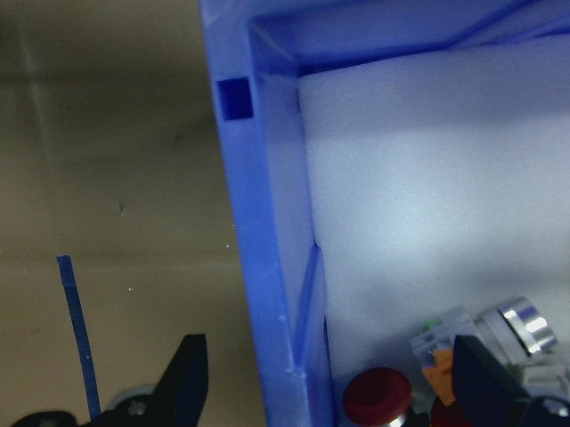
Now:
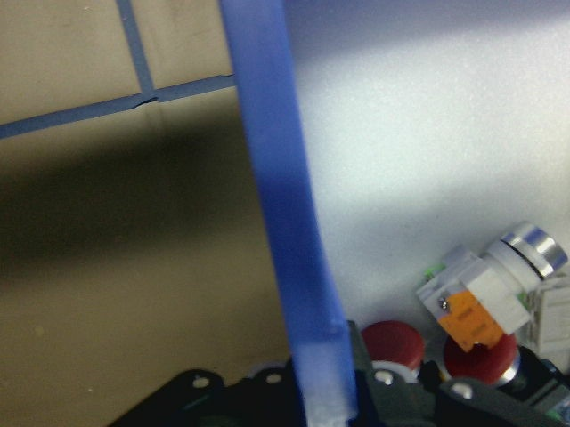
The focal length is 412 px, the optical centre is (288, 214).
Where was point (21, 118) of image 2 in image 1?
out of view
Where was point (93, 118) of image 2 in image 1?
out of view
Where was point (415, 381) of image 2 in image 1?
on the gripper
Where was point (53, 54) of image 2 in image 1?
out of view
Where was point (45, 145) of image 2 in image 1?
out of view
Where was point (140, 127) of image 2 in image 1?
out of view
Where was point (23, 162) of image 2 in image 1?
out of view
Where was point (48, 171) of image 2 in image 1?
out of view
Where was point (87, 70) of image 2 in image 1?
out of view
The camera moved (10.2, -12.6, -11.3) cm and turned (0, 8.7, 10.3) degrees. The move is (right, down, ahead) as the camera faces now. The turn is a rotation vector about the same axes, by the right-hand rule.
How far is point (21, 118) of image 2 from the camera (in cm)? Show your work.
In image 1: out of view, so can't triangulate
Estimated depth ≈ 30.6 cm
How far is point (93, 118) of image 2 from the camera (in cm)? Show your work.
In image 1: out of view, so can't triangulate
Estimated depth ≈ 31.0 cm
